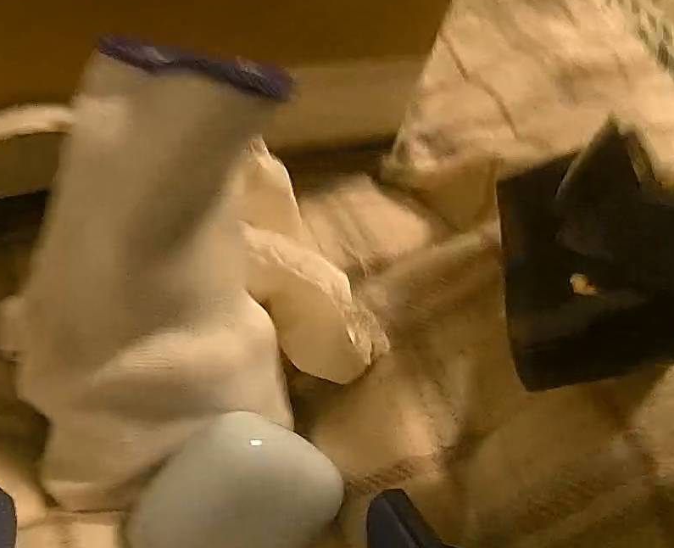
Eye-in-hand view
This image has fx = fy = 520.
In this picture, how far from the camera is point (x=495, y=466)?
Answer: about 127 mm
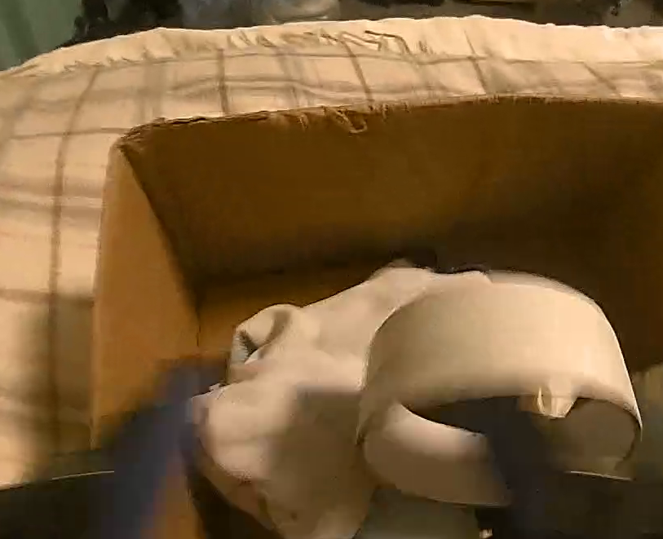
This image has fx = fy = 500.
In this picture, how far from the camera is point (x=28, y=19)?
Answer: about 1175 mm
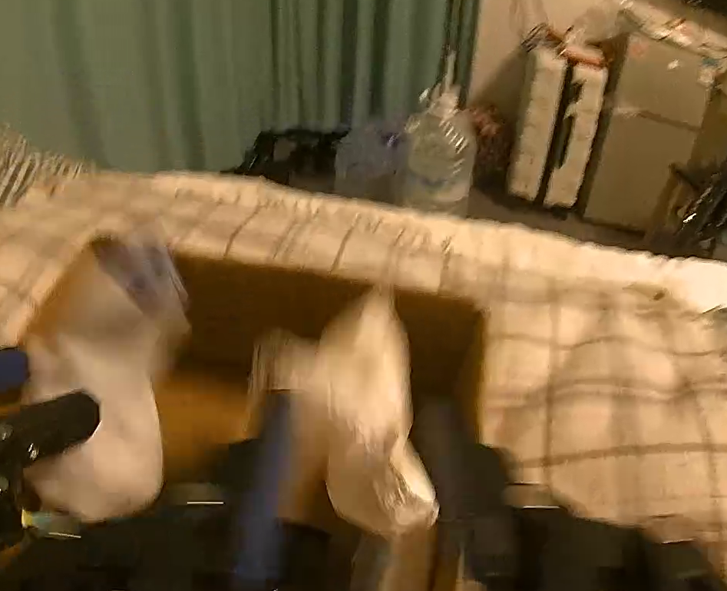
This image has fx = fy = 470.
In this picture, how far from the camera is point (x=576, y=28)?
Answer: about 1569 mm
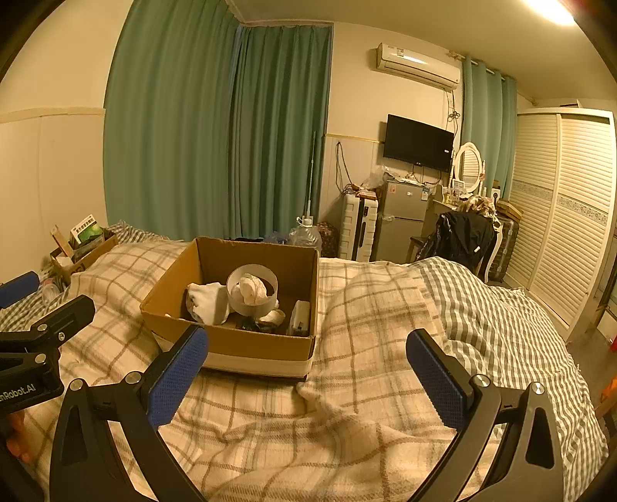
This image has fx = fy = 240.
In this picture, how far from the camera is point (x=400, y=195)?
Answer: about 1813 mm
